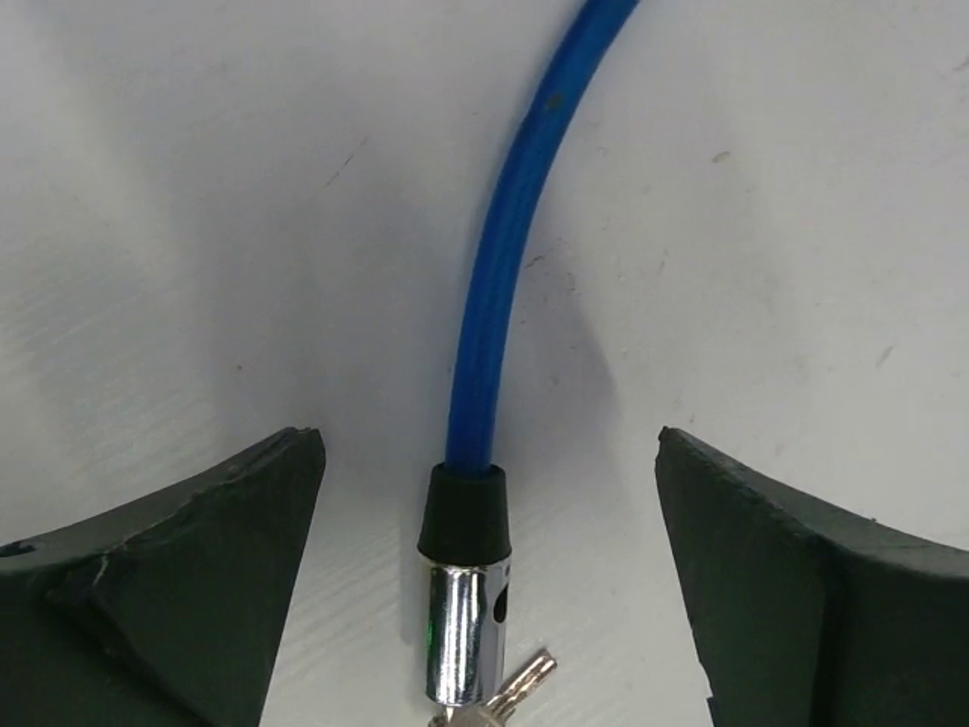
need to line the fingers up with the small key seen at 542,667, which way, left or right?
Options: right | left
right

